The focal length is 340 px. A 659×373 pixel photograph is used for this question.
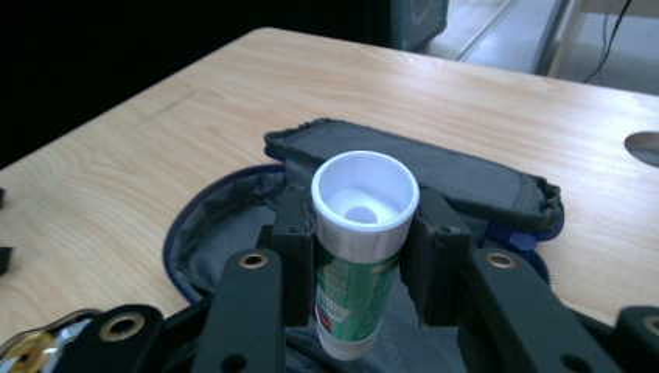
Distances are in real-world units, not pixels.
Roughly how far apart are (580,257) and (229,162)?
29.2 centimetres

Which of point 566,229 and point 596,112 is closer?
point 566,229

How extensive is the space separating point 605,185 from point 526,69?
155.5cm

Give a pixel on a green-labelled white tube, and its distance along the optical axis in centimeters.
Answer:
[358, 257], 8.3 centimeters

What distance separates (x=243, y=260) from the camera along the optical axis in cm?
7.0

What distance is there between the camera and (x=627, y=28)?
60.90 inches

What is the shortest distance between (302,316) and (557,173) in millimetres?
268

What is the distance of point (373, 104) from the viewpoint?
368 mm

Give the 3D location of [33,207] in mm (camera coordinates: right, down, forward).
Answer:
(-284, 21, 323)

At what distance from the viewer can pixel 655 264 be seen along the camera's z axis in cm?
20.6

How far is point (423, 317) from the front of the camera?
8.0cm

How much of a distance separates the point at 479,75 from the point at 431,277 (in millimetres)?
372

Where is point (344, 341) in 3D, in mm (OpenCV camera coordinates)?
(6, 56, 123)

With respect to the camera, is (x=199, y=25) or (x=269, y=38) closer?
(x=269, y=38)

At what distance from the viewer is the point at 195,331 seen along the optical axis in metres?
0.067

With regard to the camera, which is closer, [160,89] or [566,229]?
[566,229]

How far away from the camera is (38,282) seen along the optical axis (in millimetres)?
259

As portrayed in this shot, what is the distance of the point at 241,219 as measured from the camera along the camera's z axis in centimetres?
26.0
